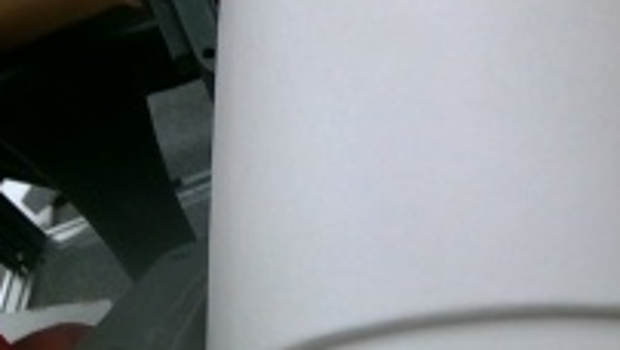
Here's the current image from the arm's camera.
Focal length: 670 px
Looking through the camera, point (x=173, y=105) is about 67.9 in away.
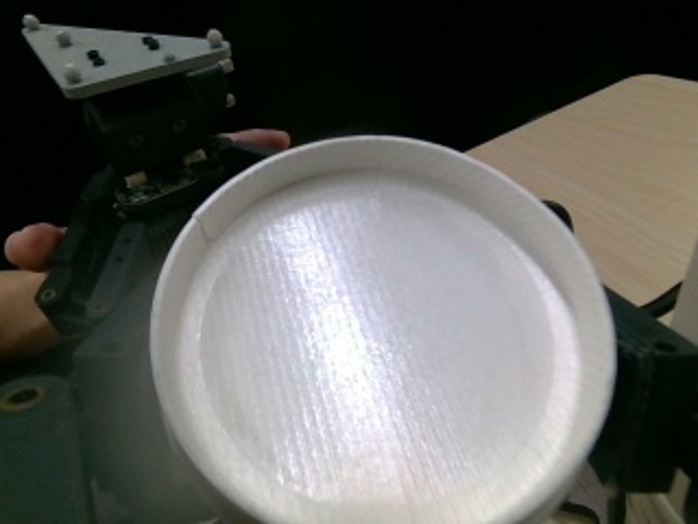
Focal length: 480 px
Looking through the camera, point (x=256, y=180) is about 3.4 in away.
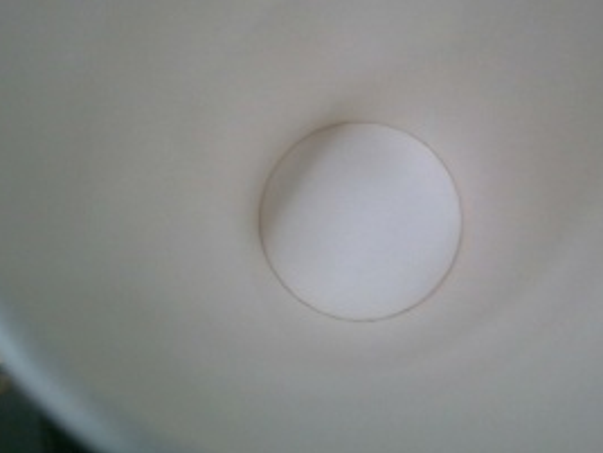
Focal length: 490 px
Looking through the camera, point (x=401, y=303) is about 5.6 in away.
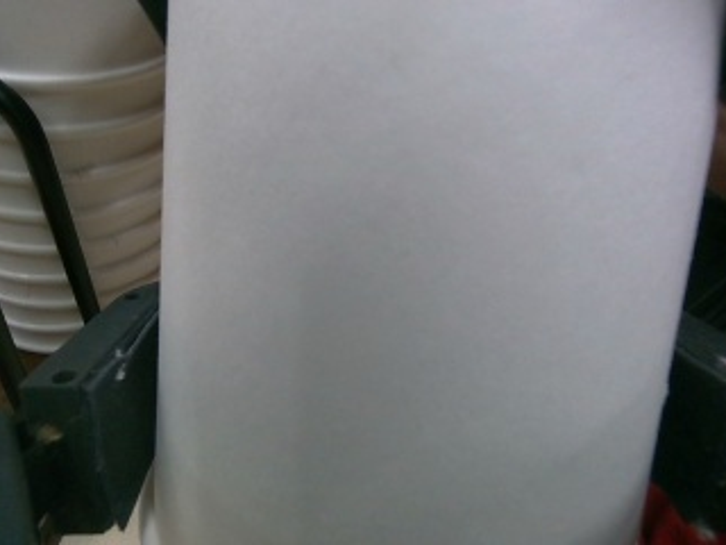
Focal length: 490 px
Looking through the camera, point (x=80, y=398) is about 2.3 in away.
